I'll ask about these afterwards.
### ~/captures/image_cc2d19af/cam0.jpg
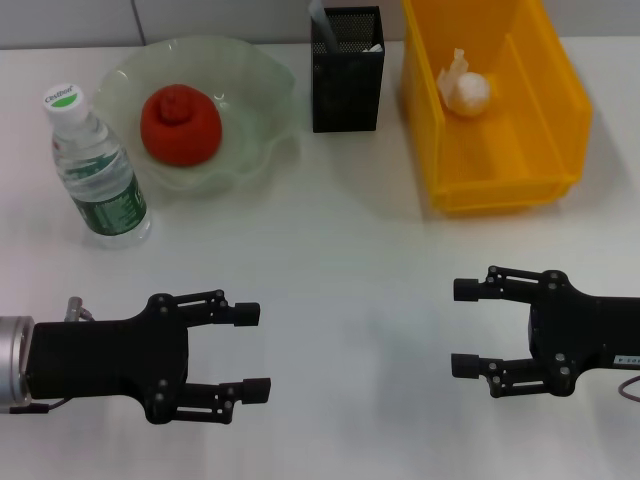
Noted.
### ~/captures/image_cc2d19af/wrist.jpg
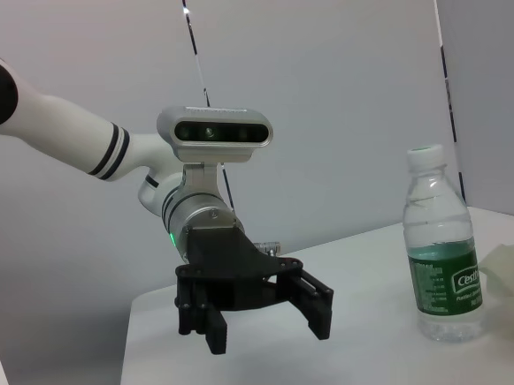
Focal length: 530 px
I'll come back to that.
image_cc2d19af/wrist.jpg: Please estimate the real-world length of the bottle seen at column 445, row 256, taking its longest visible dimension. Around 176 mm long.
